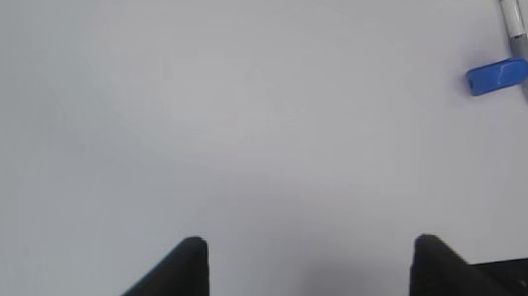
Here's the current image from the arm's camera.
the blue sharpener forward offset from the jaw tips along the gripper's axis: 23.2 cm.
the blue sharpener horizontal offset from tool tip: 13.9 cm to the right.
